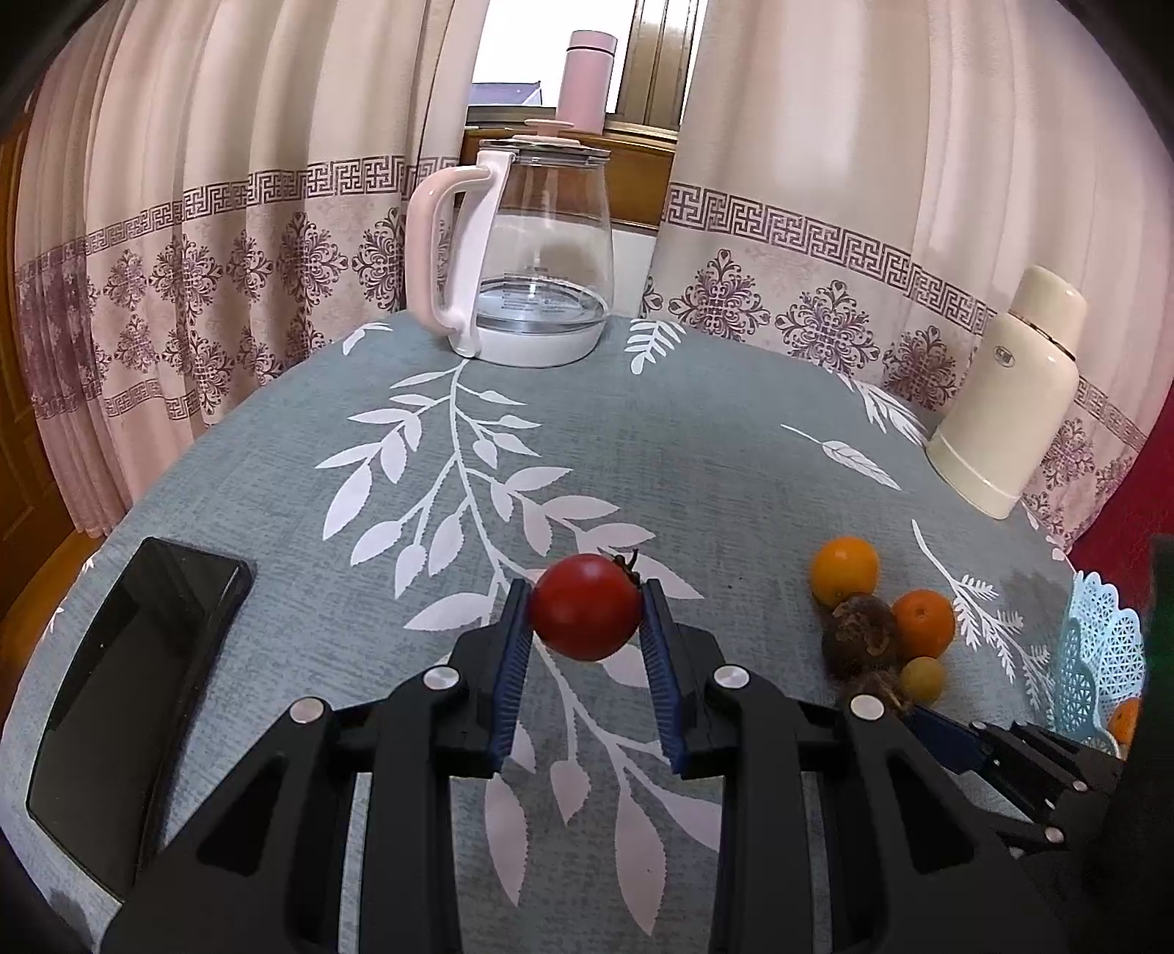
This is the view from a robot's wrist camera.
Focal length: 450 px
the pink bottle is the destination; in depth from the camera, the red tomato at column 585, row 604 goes farther
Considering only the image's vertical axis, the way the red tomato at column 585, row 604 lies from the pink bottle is down.
